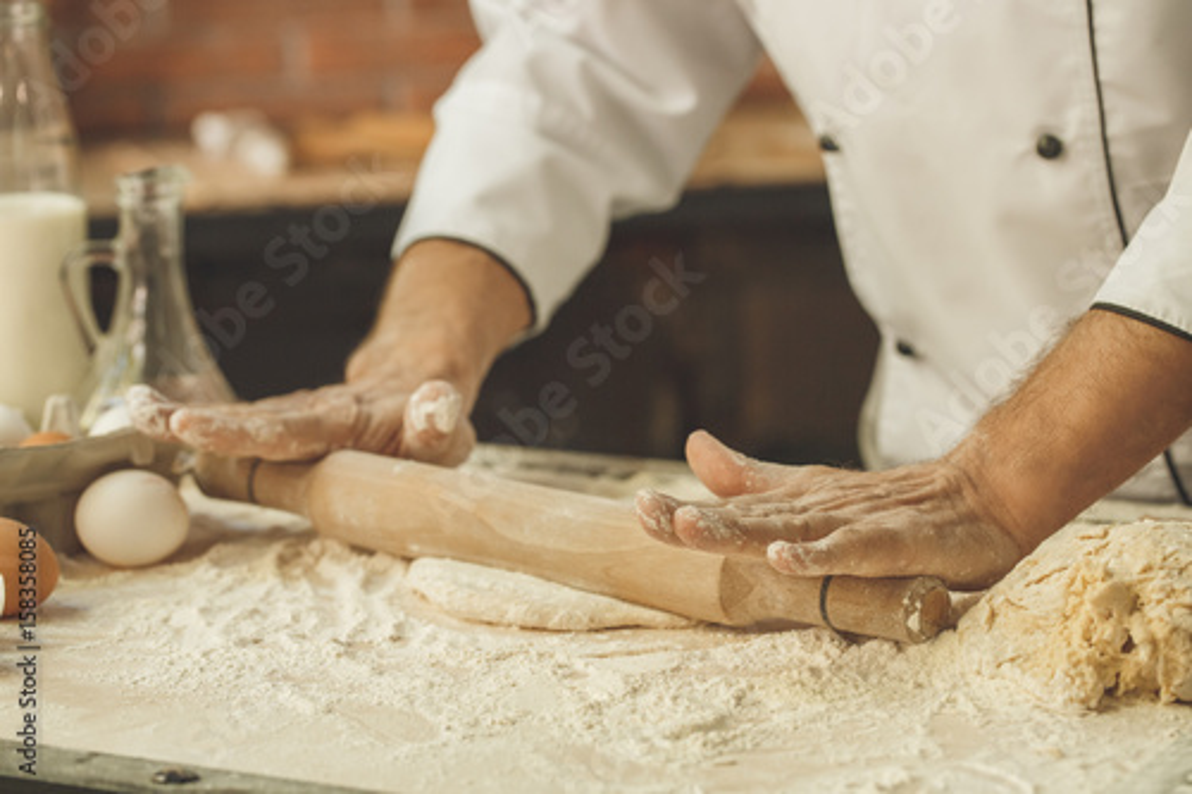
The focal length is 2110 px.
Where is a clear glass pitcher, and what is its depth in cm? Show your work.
Position in the image: (144, 304)
Opposite edges: (139, 172), (149, 385)
Size in the image = sqrt((149 - 139)**2 + (385 - 172)**2) = 213 px
Actual size ~ 13.5 cm
Distance from the camera = focal length * actual size / size in the image = 2110 * 13.5 / 213 = 133.7 cm
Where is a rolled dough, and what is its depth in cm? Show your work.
Position in the image: (525, 599)
Opposite edges: (406, 578), (692, 623)
Size in the image = sqrt((692 - 406)**2 + (623 - 578)**2) = 290 px
Actual size ~ 15.3 cm
Distance from the camera = focal length * actual size / size in the image = 2110 * 15.3 / 290 = 111.3 cm
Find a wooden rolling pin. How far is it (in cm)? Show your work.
Position in the image: (568, 544)
Opposite edges: (196, 466), (947, 623)
Size in the image = sqrt((947 - 196)**2 + (623 - 466)**2) = 767 px
Actual size ~ 41.0 cm
Distance from the camera = focal length * actual size / size in the image = 2110 * 41.0 / 767 = 112.8 cm
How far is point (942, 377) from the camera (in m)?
1.403
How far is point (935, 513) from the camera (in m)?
1.074
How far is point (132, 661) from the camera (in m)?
1.060
